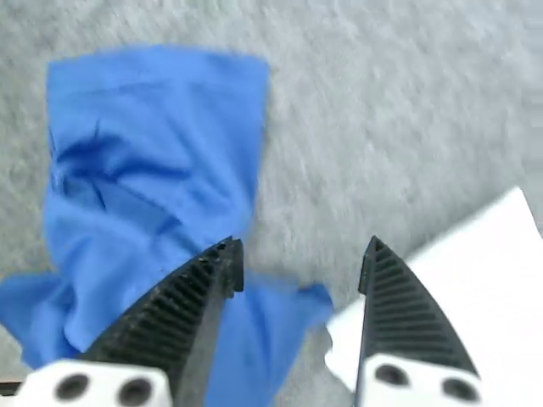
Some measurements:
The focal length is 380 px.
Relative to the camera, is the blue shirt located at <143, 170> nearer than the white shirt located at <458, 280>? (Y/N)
Y
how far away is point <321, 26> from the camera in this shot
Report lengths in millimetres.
Roughly 194 millimetres from the viewpoint.
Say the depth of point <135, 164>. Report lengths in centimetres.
Maybe 20.1 centimetres.
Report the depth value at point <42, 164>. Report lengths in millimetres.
Maybe 205 millimetres.
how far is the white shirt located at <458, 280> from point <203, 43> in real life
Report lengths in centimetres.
It's about 20.5 centimetres.
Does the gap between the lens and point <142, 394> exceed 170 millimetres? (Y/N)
N
